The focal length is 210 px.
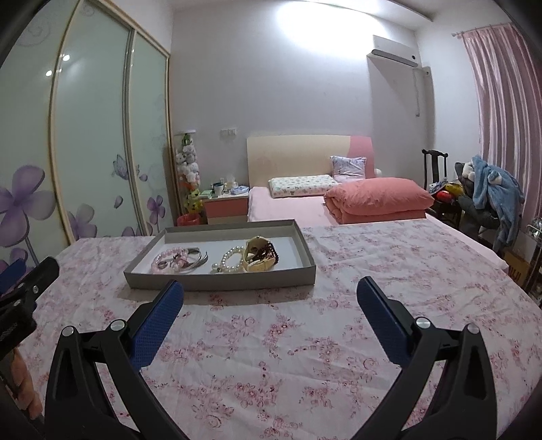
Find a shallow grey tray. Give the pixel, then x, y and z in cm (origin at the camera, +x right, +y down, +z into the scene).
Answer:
(217,281), at (-7.9, 9.1, 29.3)

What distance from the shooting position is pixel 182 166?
201.1 cm

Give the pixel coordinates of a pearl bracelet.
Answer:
[230,260]

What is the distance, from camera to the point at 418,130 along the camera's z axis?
216.9 centimetres

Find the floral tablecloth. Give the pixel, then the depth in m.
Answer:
(389, 271), 0.314 m

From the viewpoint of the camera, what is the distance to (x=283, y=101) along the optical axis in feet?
6.67

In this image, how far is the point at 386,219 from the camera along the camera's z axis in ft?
3.82

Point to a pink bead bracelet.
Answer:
(166, 258)

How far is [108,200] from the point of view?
1096mm

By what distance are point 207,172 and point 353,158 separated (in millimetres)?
1665

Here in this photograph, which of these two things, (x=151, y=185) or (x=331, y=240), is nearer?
(x=331, y=240)

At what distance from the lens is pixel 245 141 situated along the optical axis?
85.12 inches

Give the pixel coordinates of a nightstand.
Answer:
(225, 206)

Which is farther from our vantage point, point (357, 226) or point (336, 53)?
point (336, 53)

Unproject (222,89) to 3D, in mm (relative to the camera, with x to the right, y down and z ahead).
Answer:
(-539, -1446, 1945)

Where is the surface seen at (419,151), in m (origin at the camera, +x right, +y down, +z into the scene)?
(2.064, -0.952, 2.258)

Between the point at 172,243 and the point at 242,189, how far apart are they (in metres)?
1.74

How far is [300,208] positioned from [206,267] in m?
1.29

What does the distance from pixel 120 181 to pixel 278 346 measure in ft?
5.19

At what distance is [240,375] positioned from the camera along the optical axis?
0.17 meters

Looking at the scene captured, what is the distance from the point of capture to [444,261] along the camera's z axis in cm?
30.8

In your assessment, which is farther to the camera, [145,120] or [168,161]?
[168,161]

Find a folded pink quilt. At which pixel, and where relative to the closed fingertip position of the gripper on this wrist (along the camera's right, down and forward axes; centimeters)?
[375, 200], offset (62.8, -15.4, 101.1)
